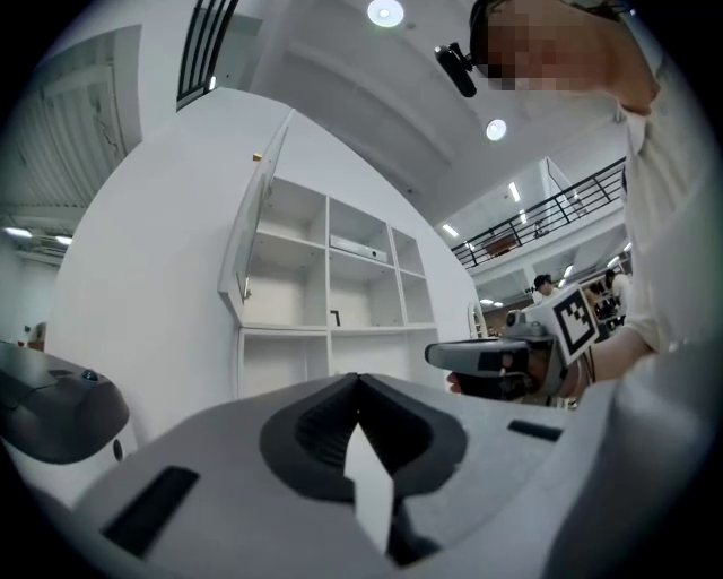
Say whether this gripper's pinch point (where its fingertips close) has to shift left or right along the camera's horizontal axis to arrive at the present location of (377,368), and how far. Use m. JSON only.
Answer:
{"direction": "right", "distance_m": 0.085}

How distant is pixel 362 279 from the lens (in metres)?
0.979

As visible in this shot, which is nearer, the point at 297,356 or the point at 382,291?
the point at 297,356

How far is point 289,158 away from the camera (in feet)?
3.353

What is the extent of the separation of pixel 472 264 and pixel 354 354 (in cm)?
487.1

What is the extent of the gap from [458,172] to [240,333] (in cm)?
638.9

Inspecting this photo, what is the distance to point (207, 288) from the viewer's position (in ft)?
1.754

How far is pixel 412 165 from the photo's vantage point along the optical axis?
4.352m

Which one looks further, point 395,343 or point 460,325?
point 460,325

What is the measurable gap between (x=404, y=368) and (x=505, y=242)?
486.2 cm

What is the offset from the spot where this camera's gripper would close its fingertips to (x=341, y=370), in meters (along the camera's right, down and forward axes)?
(-0.100, 0.323, 0.660)

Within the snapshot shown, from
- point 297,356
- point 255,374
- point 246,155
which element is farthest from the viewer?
point 246,155

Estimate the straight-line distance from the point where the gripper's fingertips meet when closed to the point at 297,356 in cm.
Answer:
67.9

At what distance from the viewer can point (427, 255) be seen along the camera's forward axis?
5.806 ft

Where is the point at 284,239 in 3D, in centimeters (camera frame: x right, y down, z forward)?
(-27.4, -18.8, 56.5)

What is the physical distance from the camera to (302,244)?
61.5 cm

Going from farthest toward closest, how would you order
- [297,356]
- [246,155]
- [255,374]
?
[246,155] → [297,356] → [255,374]

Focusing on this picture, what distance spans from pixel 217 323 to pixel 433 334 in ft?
3.494

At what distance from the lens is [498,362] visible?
0.132 metres

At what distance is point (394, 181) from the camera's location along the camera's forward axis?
487.4 centimetres

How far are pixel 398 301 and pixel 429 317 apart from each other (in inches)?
10.95

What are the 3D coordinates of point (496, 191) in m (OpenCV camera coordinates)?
(4.242, -3.140, 4.065)

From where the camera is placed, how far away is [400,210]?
1774 mm

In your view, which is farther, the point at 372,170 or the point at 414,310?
the point at 372,170

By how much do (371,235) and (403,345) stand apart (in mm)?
750

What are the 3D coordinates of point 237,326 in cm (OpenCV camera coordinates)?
(-33.3, 9.4, 40.0)

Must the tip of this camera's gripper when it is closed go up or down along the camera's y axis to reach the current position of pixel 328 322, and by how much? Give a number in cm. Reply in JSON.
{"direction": "down", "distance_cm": 5.2}
